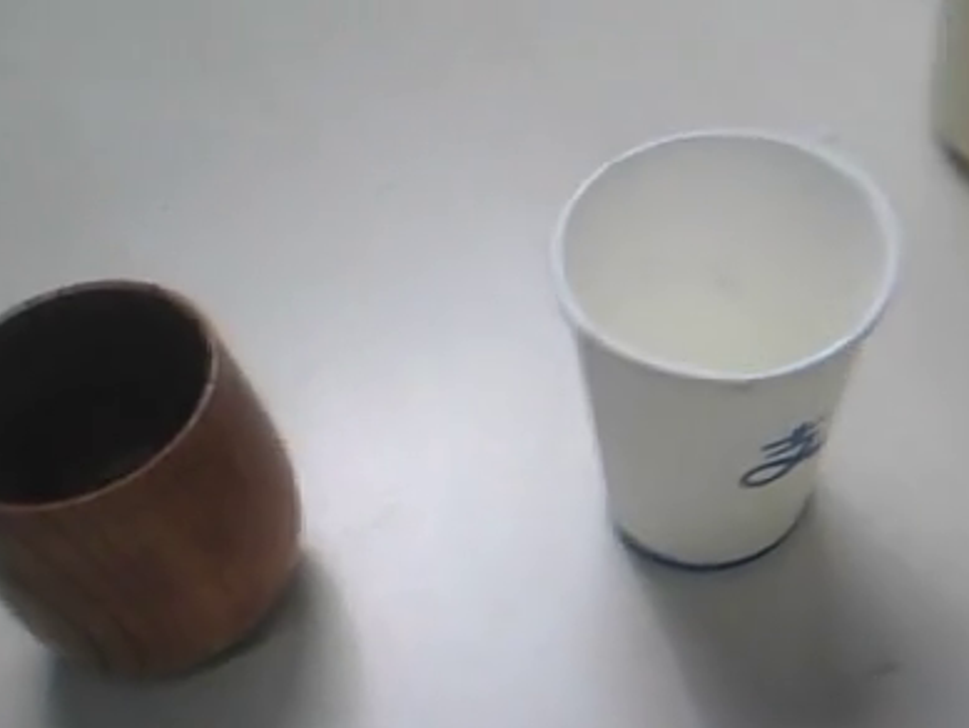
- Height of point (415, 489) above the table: 0.0 cm
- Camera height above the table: 26.7 cm
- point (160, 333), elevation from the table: 6.9 cm
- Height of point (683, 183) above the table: 7.5 cm
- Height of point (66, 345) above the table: 6.7 cm
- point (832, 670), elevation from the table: 0.0 cm
